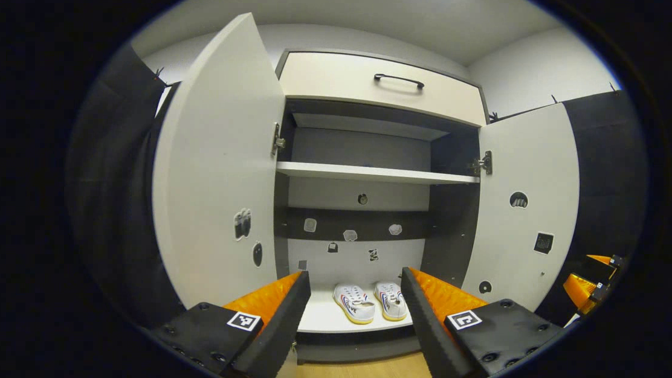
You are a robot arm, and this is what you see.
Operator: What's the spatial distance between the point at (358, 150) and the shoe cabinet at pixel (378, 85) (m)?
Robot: 0.304m
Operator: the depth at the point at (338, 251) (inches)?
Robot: 25.7in
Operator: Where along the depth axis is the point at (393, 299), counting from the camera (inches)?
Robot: 18.3in
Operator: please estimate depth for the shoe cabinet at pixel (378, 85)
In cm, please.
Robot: 36.8cm
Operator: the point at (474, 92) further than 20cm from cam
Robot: Yes
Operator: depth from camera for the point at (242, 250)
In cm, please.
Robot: 21.6cm
